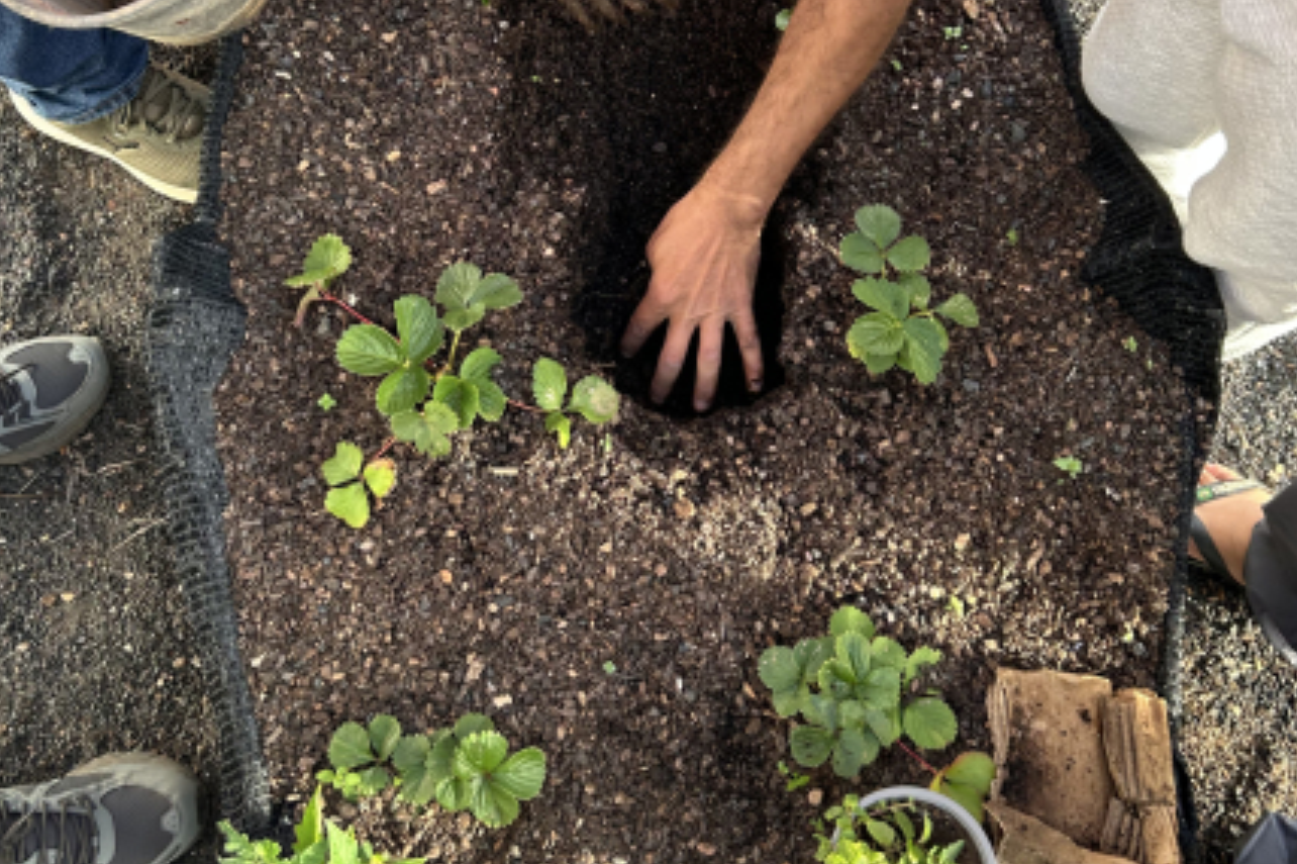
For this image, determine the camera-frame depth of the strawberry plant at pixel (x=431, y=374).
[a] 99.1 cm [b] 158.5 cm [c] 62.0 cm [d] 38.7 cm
[a]
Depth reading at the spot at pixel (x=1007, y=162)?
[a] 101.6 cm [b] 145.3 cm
[a]
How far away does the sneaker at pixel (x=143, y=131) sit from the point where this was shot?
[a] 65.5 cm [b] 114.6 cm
[b]
